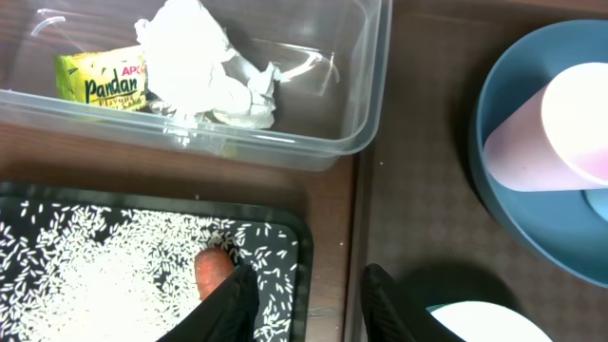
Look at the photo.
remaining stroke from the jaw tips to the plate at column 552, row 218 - 13.6 cm
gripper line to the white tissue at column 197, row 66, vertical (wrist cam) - 4.5 cm up
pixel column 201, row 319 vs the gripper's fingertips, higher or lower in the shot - lower
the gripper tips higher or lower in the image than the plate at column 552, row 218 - lower
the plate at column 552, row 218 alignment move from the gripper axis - 20.1 cm right, 7.2 cm down
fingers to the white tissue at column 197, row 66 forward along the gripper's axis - 14.0 cm
